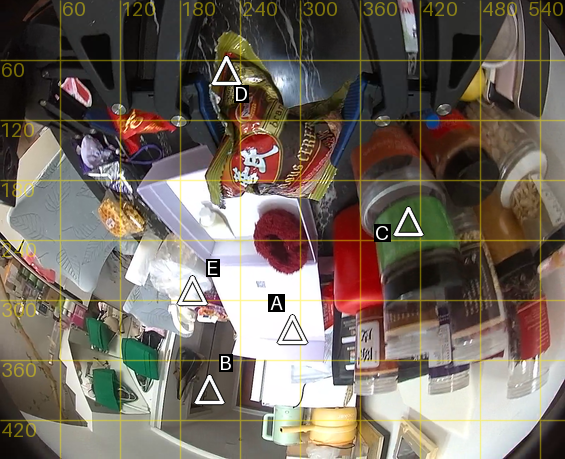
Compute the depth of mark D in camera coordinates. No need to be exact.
approximately 7 centimeters

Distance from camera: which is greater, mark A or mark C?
mark A

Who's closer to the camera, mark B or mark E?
mark E

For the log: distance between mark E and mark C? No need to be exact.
approximately 45 centimeters

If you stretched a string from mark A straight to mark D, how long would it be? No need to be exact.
approximately 49 centimeters

